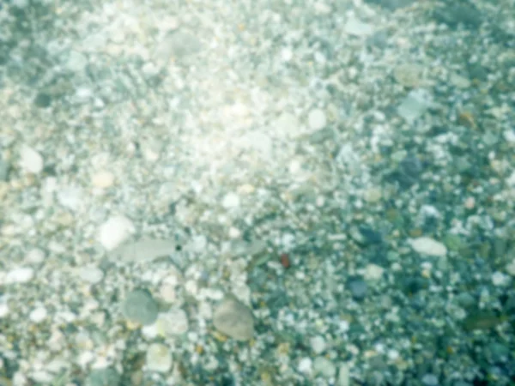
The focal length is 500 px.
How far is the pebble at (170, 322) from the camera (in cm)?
37.7
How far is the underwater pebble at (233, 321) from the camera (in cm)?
37.8
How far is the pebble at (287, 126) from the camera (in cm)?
44.1
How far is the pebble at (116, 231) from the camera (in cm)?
40.0
